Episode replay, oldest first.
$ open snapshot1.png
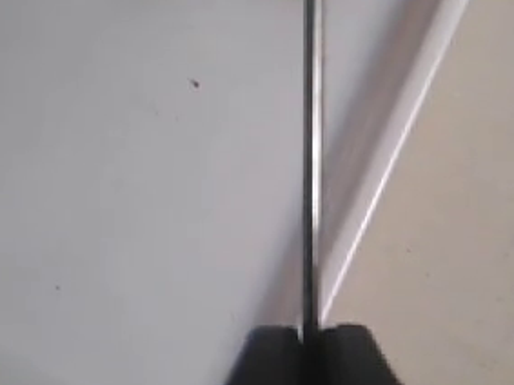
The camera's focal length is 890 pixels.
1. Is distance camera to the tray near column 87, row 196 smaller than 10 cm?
No
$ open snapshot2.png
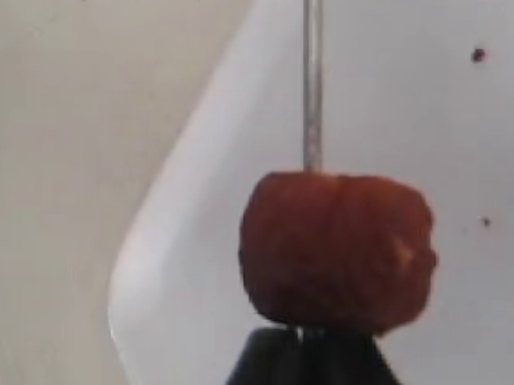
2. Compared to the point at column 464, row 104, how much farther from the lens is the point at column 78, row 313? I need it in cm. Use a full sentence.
The depth gap between the point at column 464, row 104 and the farther point at column 78, row 313 is 14.5 cm.
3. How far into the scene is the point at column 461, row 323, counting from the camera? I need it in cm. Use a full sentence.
Seen from the camera, the point at column 461, row 323 lies at a depth of 19.5 cm.
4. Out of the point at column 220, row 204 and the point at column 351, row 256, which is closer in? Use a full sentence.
Comparing how far the point at column 220, row 204 and the point at column 351, row 256 are from the camera, the nearer is the point at column 351, row 256.
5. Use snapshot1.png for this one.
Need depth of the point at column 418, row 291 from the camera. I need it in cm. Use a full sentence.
Judging by eye, the point at column 418, row 291 is 24.8 cm from the camera.
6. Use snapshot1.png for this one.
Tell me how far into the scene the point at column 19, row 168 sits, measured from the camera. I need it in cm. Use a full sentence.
Judging by eye, the point at column 19, row 168 is 28.0 cm from the camera.
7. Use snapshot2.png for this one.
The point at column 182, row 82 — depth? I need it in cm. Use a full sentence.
The camera is separated from the point at column 182, row 82 by 33.9 cm.
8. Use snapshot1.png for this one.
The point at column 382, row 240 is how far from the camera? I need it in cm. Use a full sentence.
Looking through the camera, the point at column 382, row 240 is about 25.1 cm away.
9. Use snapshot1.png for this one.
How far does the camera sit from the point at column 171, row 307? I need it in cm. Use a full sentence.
The distance between the lens and the point at column 171, row 307 is 26.8 cm.
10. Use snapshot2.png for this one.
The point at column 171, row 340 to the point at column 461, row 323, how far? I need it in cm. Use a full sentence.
The point at column 171, row 340 and the point at column 461, row 323 are 12.2 cm apart.
